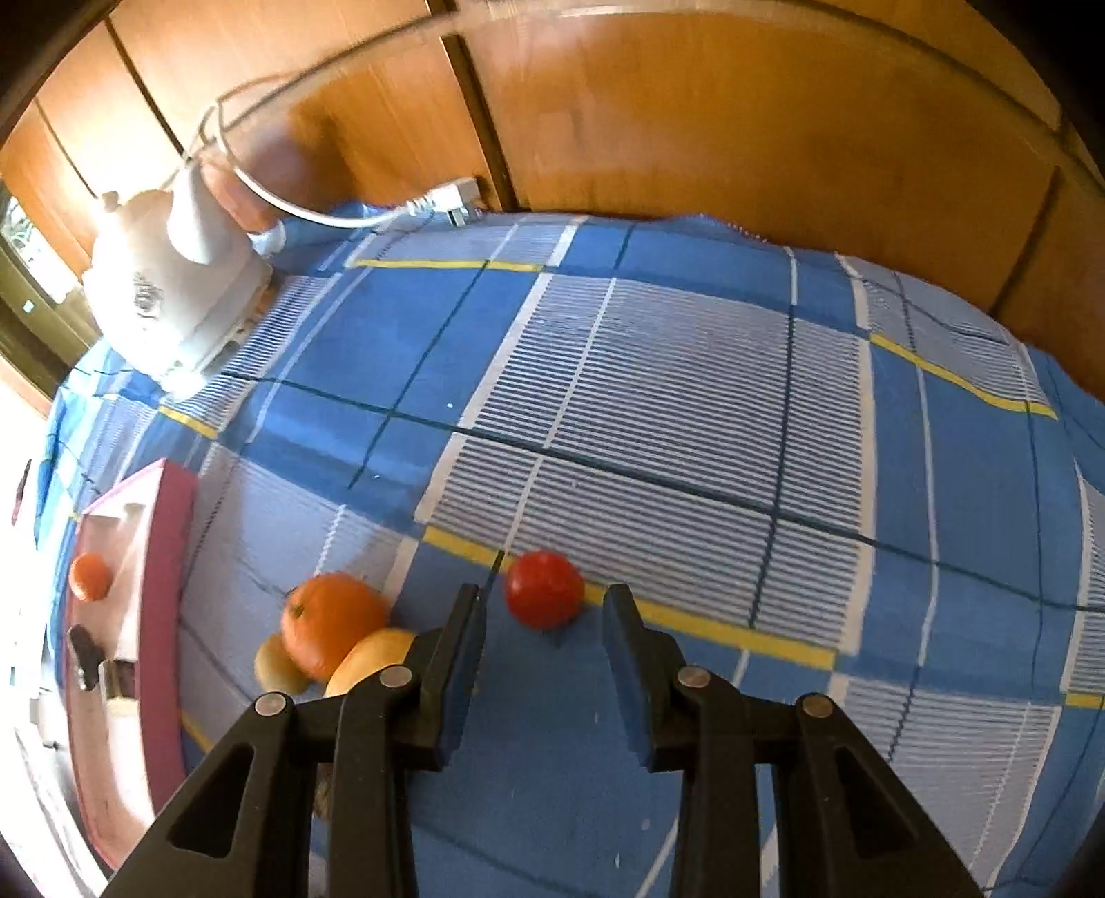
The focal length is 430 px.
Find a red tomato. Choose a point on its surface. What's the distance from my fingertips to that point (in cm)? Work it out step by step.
Where the fingertips would meet: at (547, 599), depth: about 12.9 cm
Red tomato: at (543, 584), depth: about 12.8 cm
Forward = object depth - fingertip depth = 12.8 - 12.9 = -0.1 cm
Right of the fingertips: about -0.1 cm
Down from the fingertips: about -0.5 cm
Distance = sqrt(forward^2 + right^2 + down^2) = sqrt((-0.1)^2 + (-0.1)^2 + (-0.5)^2) = 0.5 cm
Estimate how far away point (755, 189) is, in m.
0.191
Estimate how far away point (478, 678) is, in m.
0.138
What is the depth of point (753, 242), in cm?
19.7
